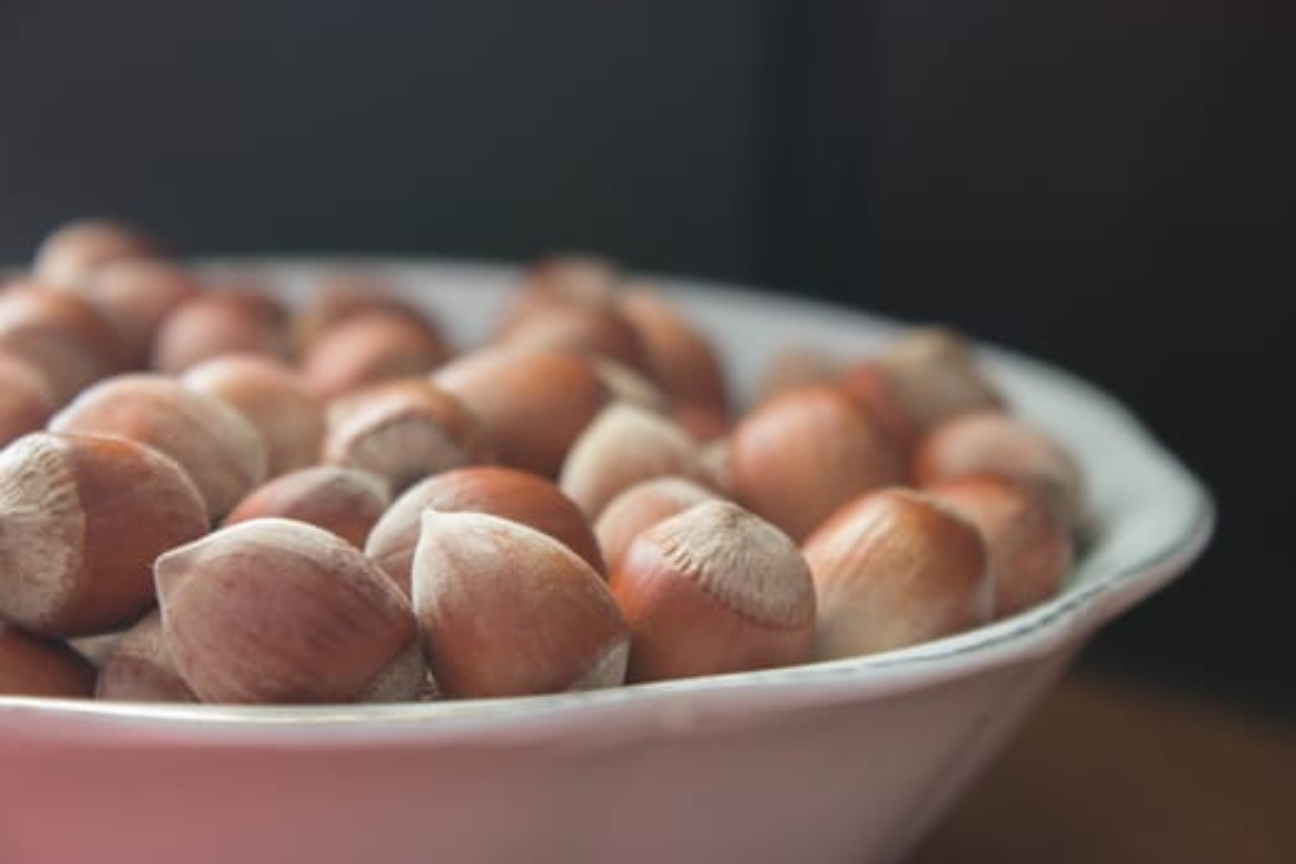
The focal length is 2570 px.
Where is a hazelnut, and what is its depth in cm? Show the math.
Pixel: (280, 615)
Endpoints: (159, 596), (415, 638)
Apparent size = sqrt((415 - 159)^2 + (638 - 596)^2) = 259 px
Actual size: about 2.1 cm
Distance from the camera = focal length * actual size / apparent size = 2570 * 2.1 / 259 = 20.8 cm
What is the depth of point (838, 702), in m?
0.208
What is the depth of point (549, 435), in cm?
27.4
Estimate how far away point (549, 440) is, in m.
0.274
